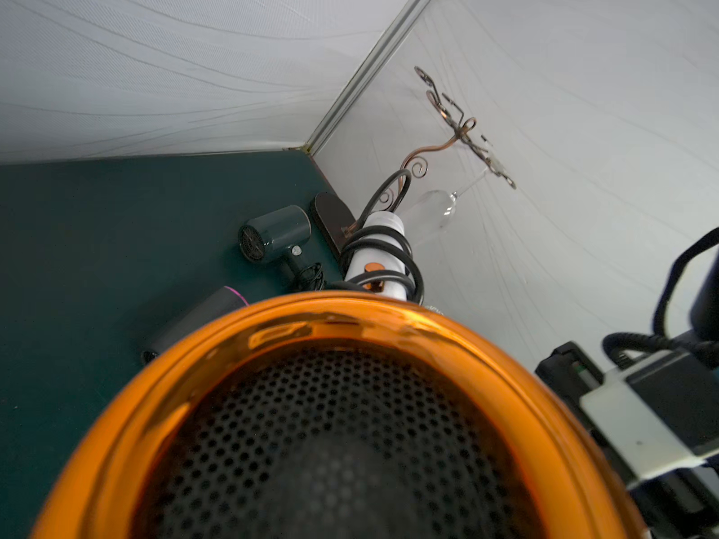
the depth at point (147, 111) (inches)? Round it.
16 in
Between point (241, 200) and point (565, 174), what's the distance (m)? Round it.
0.61 m
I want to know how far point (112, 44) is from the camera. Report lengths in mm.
310 mm
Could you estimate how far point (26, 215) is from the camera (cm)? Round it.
31 cm
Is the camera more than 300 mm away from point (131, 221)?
yes
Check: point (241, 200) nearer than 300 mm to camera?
no
